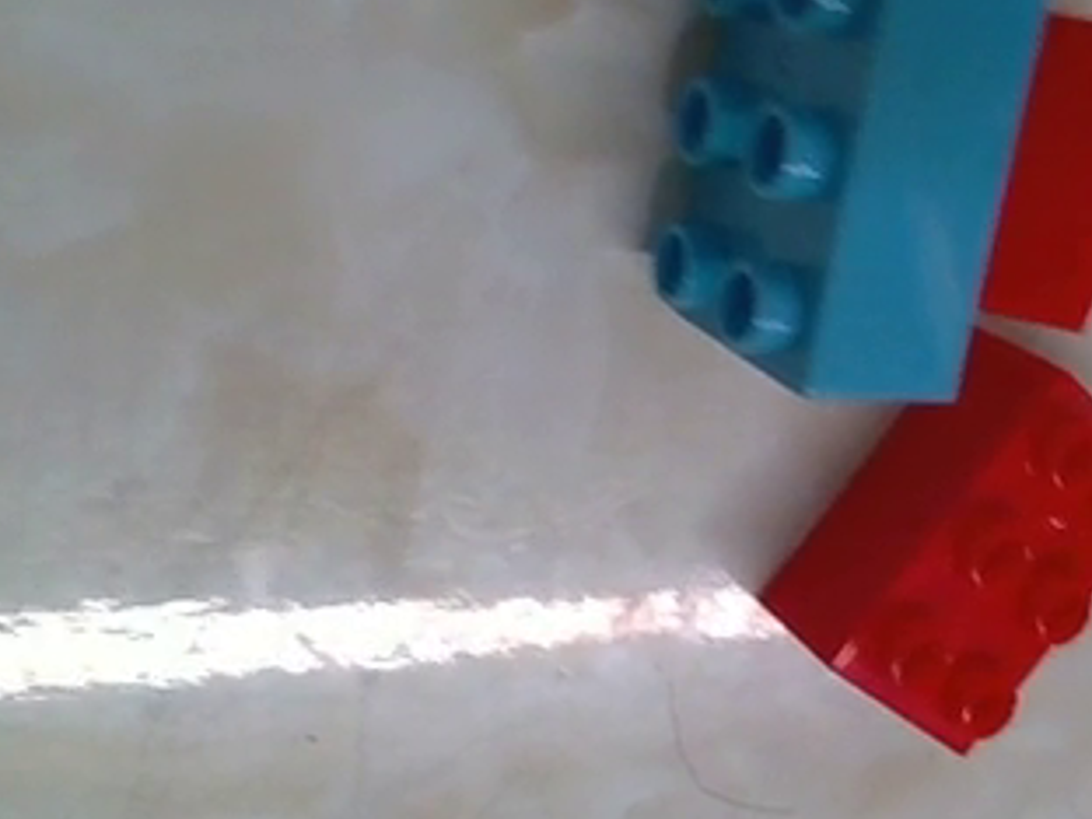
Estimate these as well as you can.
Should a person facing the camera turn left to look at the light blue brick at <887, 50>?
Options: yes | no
yes
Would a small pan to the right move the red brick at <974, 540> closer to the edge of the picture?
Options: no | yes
no
